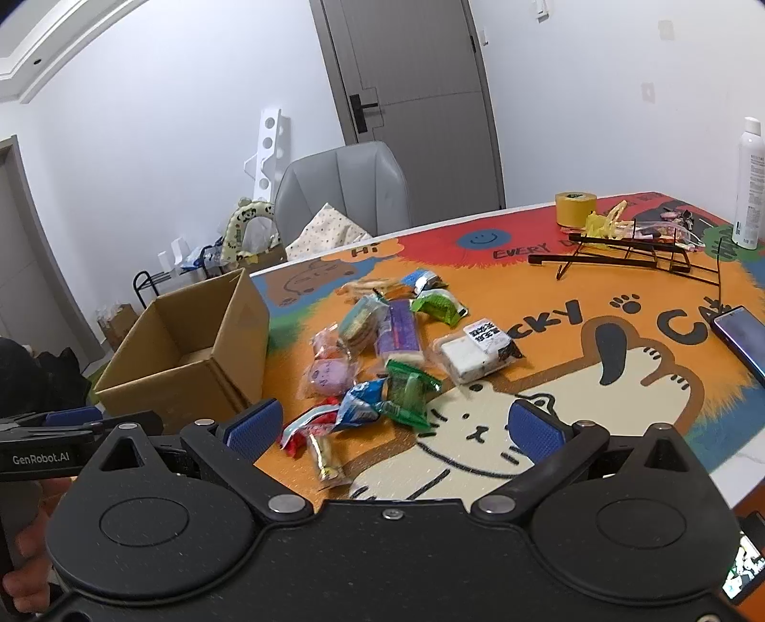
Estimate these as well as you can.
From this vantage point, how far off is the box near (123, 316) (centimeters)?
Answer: around 209.7 cm
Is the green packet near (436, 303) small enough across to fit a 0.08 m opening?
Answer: yes
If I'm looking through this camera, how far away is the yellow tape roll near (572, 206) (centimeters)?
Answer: around 54.3 cm
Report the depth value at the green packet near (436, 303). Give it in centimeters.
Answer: around 40.0 cm
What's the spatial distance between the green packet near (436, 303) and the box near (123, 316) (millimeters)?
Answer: around 2652 mm
